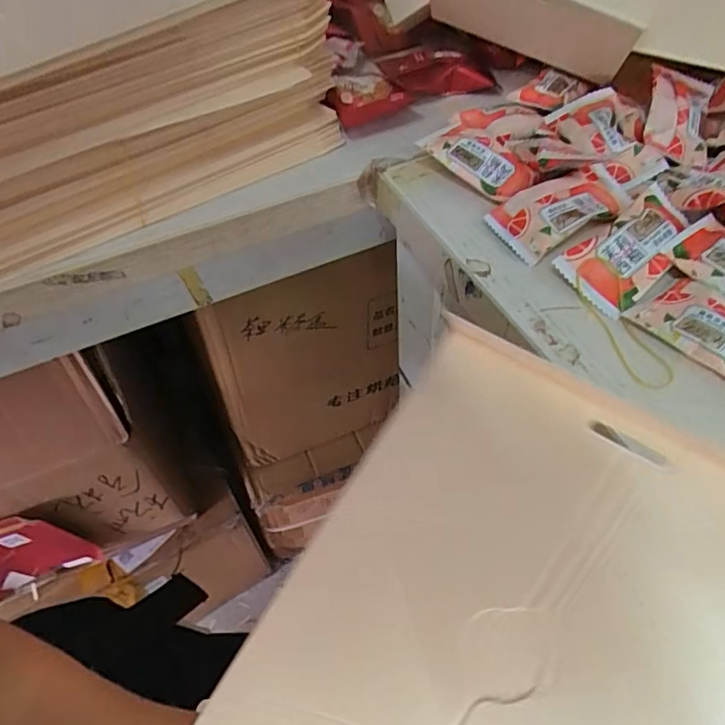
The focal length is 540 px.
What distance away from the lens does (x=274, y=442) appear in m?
0.665

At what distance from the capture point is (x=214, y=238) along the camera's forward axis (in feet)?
1.027

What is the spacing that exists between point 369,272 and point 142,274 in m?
0.251

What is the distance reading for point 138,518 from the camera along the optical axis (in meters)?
0.618

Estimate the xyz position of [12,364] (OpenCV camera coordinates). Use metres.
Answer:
(-0.213, 0.001, 0.330)

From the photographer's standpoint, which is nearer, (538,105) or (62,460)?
(538,105)

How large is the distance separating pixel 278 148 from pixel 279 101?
26 mm

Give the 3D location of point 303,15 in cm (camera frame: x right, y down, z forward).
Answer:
(-3.4, -19.9, 31.2)

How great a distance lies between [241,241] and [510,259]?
6.11 inches

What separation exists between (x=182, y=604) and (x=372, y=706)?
275mm

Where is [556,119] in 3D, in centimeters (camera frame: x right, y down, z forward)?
(11.7, -14.7, 32.7)

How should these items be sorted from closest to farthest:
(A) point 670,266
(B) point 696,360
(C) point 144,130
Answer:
(B) point 696,360, (A) point 670,266, (C) point 144,130

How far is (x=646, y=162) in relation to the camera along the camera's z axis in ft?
0.958

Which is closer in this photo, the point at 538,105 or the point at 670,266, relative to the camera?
the point at 670,266

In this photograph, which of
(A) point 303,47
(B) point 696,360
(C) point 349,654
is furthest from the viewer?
(A) point 303,47

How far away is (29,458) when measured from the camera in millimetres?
494

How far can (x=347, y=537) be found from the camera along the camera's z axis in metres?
0.172

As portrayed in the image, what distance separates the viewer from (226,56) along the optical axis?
28.7 centimetres

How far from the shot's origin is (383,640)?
0.536 ft

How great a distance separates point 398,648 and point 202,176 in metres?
0.266

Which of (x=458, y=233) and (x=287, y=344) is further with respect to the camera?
(x=287, y=344)

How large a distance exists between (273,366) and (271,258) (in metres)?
0.239

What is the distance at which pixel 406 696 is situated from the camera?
157 millimetres
